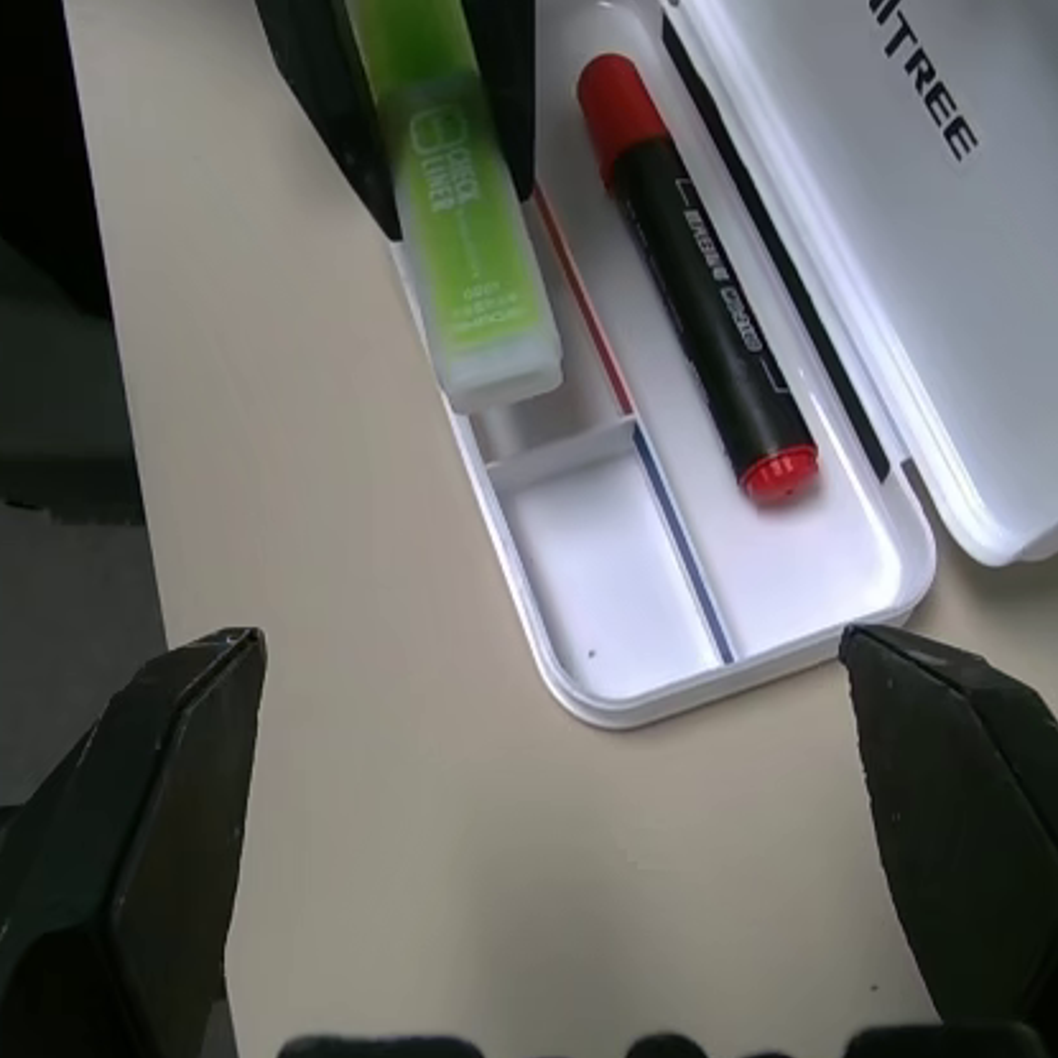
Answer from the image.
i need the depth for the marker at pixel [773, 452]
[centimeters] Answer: 21.8 cm
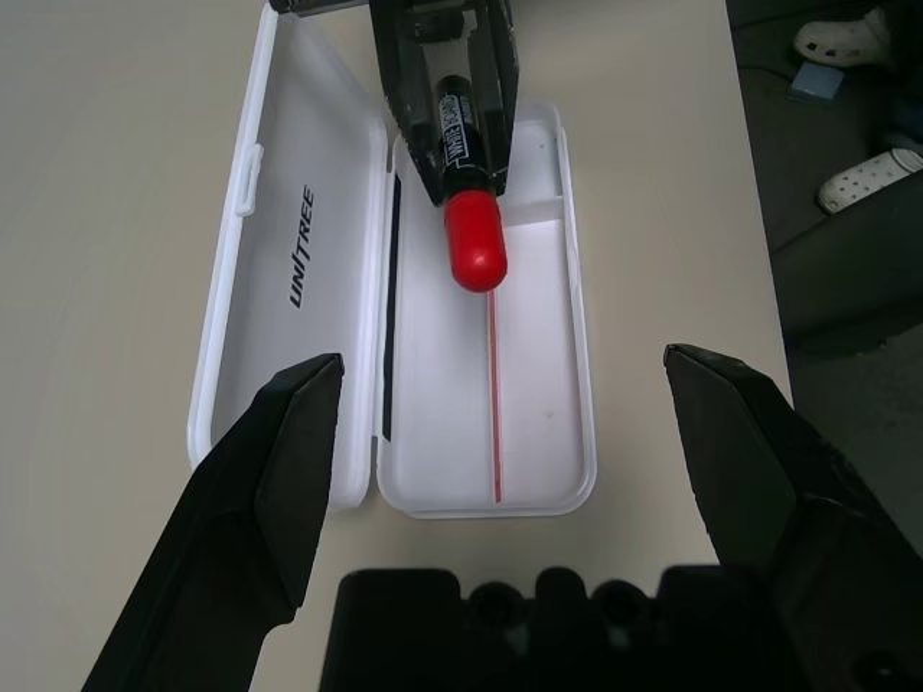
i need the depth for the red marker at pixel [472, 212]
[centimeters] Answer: 18.4 cm
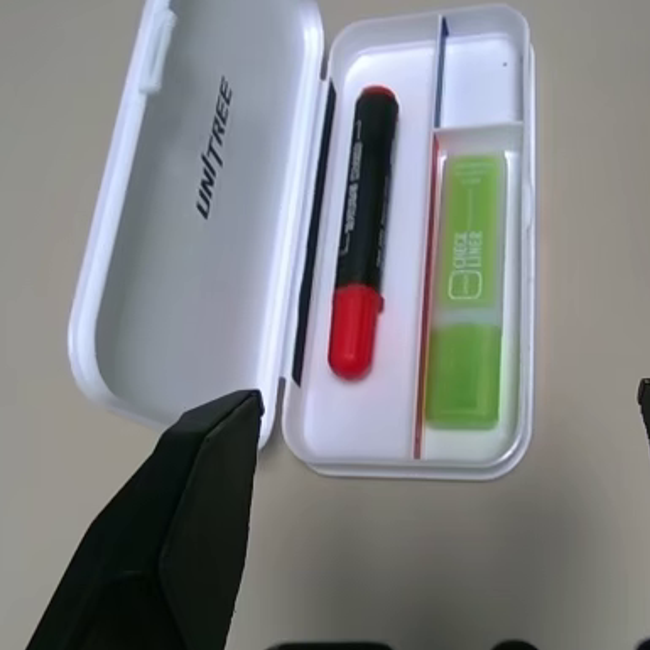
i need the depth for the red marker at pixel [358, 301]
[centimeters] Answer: 24.6 cm
